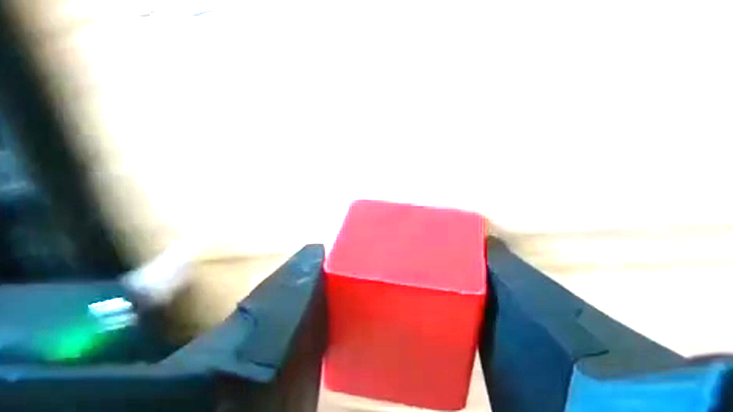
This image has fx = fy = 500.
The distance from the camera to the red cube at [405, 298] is 8.6 cm.
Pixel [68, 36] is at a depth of 13.0 cm.
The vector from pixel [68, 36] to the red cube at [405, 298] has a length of 11.5 cm.
